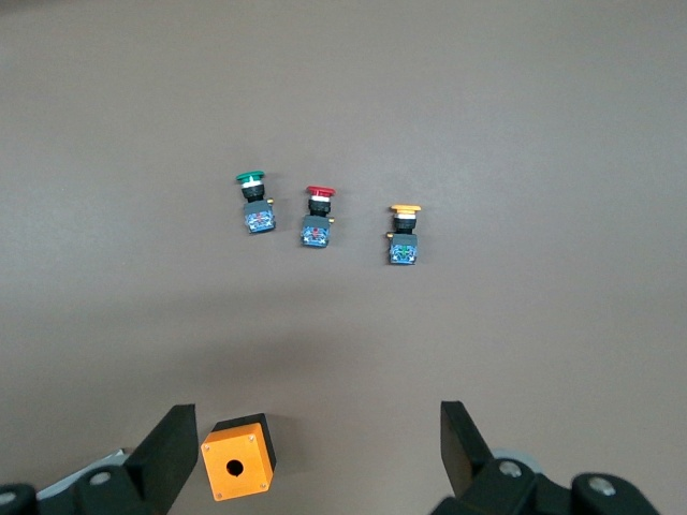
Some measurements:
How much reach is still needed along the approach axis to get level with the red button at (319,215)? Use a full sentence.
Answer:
Projected onto the approach axis, the distance from the fingertips to the red button at (319,215) comes to 0.399 metres.
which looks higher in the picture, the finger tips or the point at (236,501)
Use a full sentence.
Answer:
In the picture, the finger tips appear higher than the point at (236,501).
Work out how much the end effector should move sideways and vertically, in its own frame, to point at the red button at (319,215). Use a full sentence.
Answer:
It's 0.021 metres left and 0.073 metres up in the gripper's frame.
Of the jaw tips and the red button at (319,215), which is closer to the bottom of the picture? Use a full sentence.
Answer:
The jaw tips are closer to the bottom edge than the red button at (319,215).
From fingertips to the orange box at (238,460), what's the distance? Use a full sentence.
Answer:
Measured from the fingertips, the orange box at (238,460) is 0.431 metres away.
